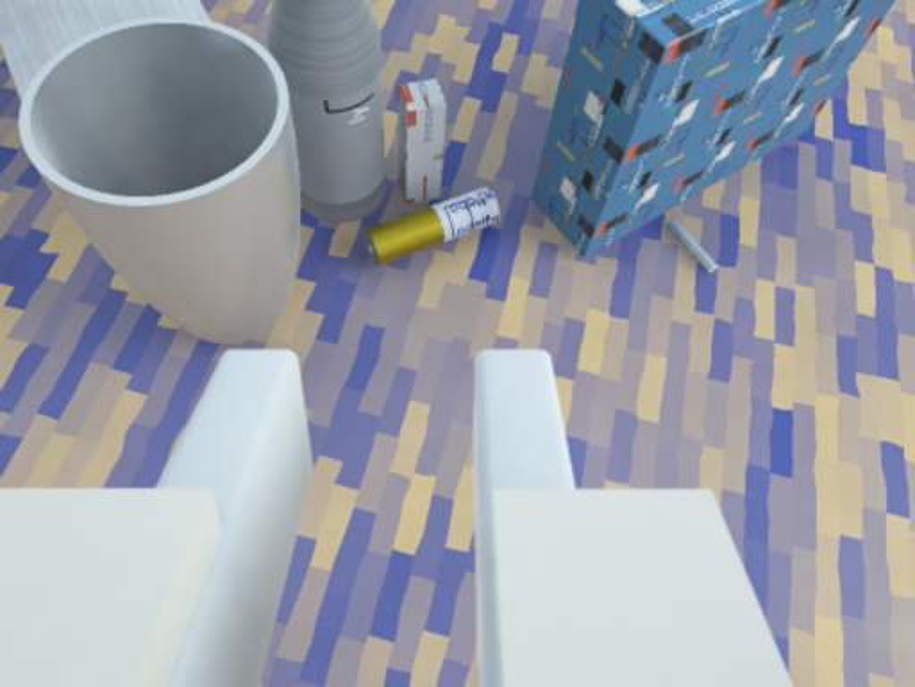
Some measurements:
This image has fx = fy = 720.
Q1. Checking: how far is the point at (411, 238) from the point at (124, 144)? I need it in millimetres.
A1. 126

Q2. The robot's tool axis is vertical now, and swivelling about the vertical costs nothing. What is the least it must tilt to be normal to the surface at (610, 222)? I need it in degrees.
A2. 90

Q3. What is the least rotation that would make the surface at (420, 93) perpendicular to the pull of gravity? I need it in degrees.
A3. 0

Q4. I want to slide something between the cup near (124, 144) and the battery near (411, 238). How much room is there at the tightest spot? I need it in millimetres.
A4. 35

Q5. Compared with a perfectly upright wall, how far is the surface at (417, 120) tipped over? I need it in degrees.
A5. 0

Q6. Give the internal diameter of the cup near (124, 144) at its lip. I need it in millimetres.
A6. 77

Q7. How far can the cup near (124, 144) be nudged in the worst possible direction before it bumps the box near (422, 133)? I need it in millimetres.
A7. 58

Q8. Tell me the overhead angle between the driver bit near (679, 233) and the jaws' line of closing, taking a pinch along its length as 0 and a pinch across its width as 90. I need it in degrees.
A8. 57

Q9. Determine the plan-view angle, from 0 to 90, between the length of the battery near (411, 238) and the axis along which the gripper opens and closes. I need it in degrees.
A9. 27

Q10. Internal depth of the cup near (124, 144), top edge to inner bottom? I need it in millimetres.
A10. 113

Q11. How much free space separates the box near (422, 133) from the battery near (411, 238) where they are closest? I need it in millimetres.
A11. 11

